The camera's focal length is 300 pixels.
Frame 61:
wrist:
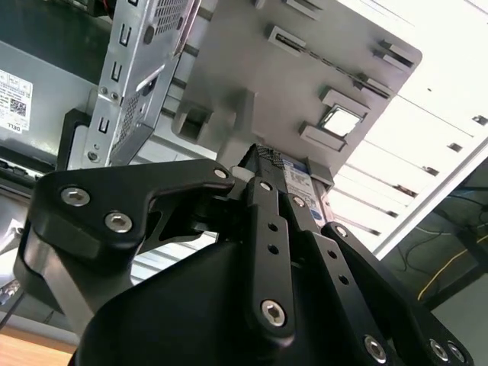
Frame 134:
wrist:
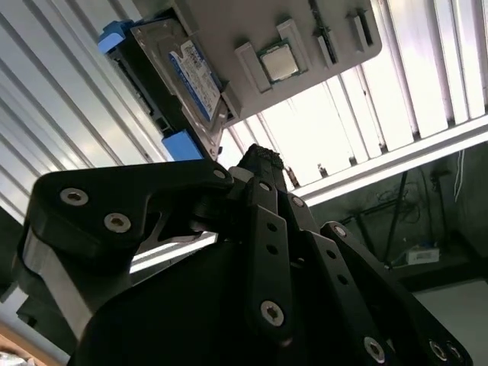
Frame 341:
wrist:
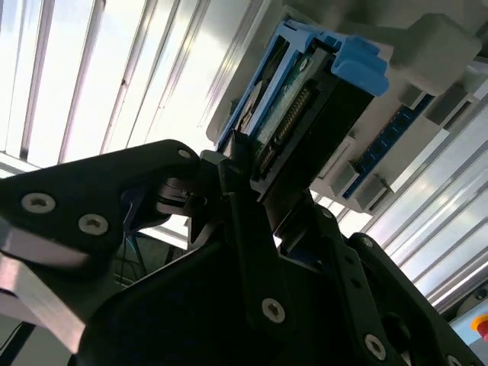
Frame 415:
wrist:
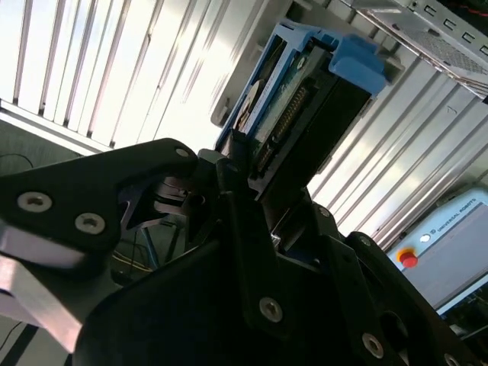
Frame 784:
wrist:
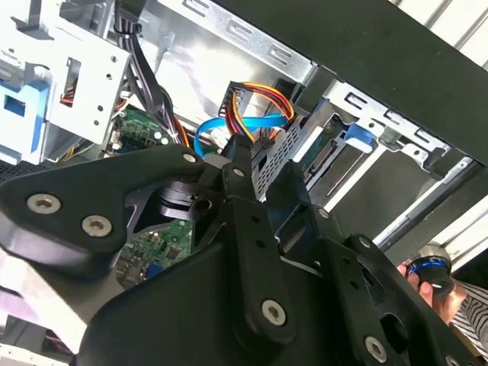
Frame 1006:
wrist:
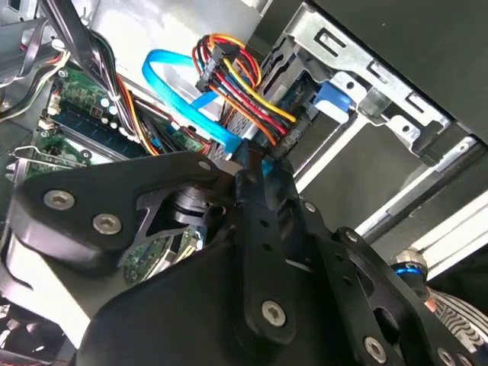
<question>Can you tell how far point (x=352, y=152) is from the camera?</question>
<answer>9.6 inches</answer>
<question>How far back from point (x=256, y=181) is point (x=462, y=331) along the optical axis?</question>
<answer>20.5 inches</answer>
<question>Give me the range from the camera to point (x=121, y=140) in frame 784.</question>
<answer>13.3 inches</answer>
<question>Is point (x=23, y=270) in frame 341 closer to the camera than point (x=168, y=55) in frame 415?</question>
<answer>Yes</answer>
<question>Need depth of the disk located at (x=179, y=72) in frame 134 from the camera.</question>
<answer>8.8 inches</answer>
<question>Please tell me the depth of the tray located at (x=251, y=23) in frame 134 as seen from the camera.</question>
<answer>12.0 inches</answer>
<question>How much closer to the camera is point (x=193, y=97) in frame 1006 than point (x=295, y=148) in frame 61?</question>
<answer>3.1 inches</answer>
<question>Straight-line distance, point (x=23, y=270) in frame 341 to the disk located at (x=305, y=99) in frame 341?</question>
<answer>3.7 inches</answer>
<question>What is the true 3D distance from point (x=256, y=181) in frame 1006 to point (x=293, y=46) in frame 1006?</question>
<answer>3.9 inches</answer>
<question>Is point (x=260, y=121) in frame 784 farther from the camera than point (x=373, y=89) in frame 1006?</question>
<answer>Yes</answer>
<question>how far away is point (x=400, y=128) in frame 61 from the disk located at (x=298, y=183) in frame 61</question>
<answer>6.1 inches</answer>
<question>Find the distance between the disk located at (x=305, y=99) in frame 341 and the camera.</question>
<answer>4.2 inches</answer>
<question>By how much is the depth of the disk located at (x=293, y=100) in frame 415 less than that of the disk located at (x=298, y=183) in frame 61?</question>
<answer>8.5 inches</answer>
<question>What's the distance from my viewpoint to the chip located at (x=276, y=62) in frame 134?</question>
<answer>12.4 inches</answer>
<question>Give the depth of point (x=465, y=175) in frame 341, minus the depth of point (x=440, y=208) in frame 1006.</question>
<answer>7.5 inches</answer>
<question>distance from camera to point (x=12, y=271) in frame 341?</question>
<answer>2.6 inches</answer>
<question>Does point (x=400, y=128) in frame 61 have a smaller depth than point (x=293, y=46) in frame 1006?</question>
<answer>No</answer>
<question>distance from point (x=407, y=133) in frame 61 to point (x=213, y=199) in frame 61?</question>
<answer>13.6 inches</answer>
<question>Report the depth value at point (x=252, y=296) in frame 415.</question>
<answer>2.6 inches</answer>
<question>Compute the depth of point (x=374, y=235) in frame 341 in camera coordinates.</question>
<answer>15.1 inches</answer>
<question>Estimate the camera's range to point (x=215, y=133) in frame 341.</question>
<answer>12.3 inches</answer>
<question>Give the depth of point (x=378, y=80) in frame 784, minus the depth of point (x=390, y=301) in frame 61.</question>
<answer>2.0 inches</answer>
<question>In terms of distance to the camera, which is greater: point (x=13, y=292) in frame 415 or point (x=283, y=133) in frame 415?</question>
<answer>Point (x=283, y=133) in frame 415</answer>
